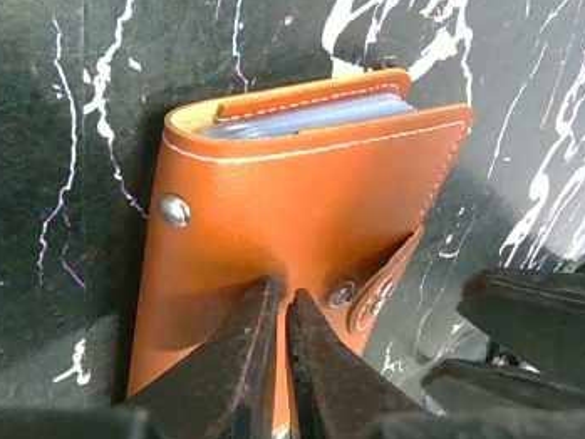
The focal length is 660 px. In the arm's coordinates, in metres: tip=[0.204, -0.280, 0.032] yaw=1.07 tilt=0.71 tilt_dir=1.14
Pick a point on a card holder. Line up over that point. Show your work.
Card holder: pixel (319, 208)
Going straight down, the gripper lands at: (232, 251)
Error right in the image ≈ 0.011 m
Error up in the image ≈ 0.021 m
Image right, in the arm's axes = (cos(yaw), sin(yaw)) = (cos(1.07), sin(1.07)) = (0.480, 0.877)
Image up, in the arm's axes = (-sin(yaw), cos(yaw)) = (-0.877, 0.480)
Move = error right × image right + error up × image up = 0.011 × (0.480, 0.877) + 0.021 × (-0.877, 0.480) = (-0.013, 0.020) m
Target = tip + move = (0.204, -0.280) + (-0.013, 0.020) = (0.191, -0.260) m
Length of the move = √((-0.013)² + 0.020²) = 0.024 m
Lined up before moving (within 0.02 m)? 0.024 ≥ 0.02, so no
